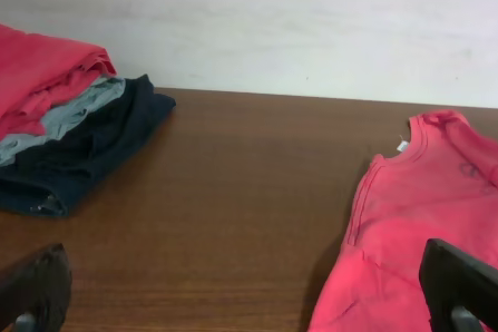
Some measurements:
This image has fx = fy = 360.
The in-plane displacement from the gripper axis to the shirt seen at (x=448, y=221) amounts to 8in to the right and 7in down.
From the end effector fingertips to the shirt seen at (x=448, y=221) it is 14in.
